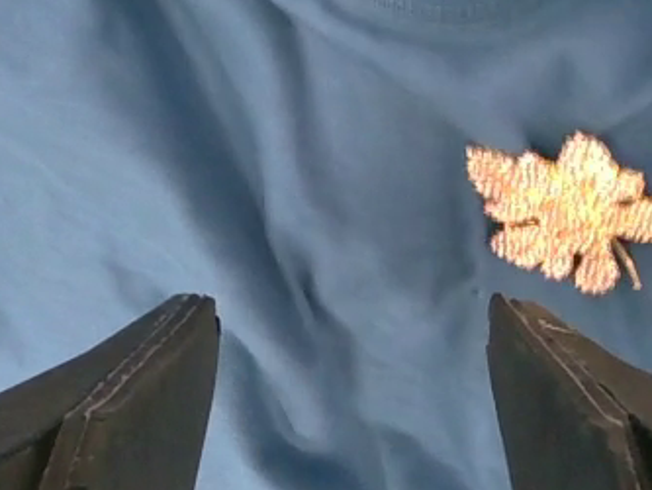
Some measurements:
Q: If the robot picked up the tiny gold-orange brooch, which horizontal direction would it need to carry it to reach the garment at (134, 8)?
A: left
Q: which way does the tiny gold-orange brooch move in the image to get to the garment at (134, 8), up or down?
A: up
